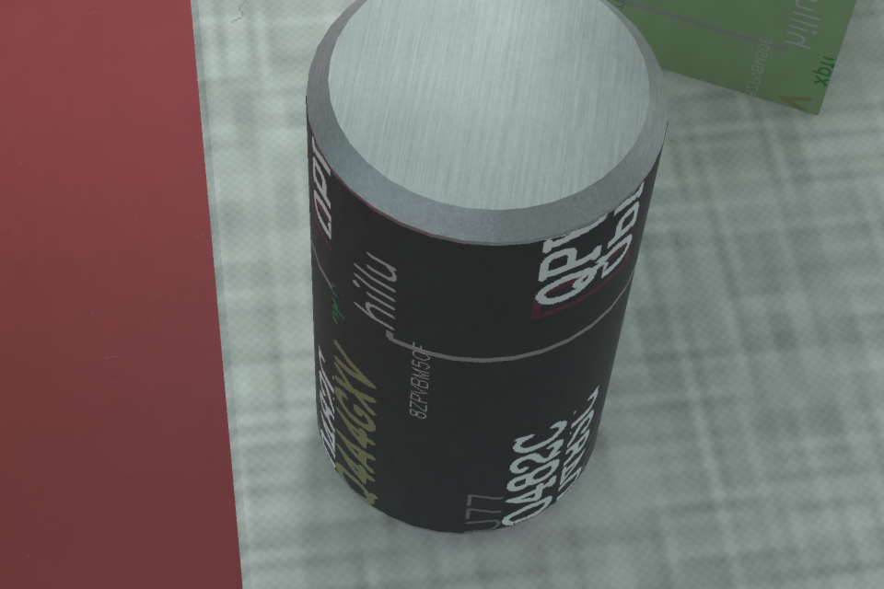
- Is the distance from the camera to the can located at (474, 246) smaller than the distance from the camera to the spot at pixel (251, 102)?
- Yes.
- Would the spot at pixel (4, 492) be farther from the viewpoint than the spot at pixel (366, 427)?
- Yes.
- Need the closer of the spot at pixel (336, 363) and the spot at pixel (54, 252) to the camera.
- The spot at pixel (336, 363).
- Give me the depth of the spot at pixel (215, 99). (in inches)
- Roughly 19.0 in.
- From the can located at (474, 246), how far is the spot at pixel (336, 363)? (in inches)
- Roughly 2.8 in.
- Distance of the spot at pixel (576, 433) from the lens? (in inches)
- Roughly 15.5 in.
